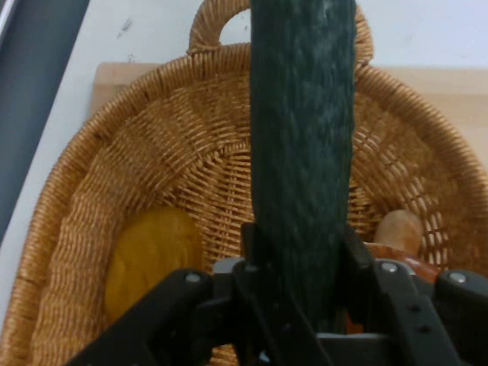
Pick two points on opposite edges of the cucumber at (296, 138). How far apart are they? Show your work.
Physical size ~ 2.9 cm
Opposite edges: (252, 139), (353, 137)
Size in the image = sqrt((353 - 252)**2 + (139 - 137)**2) = 101 px
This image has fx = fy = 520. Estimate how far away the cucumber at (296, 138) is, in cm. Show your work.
Distance from the camera = focal length * physical size / size in the image = 520 * 2.9 / 101 = 14.9 cm
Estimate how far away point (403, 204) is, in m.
0.33
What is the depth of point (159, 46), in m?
0.43
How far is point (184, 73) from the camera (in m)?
0.33
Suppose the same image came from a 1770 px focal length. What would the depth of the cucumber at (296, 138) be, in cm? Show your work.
Distance from the camera = focal length * physical size / size in the image = 1770 * 2.9 / 101 = 50.8 cm
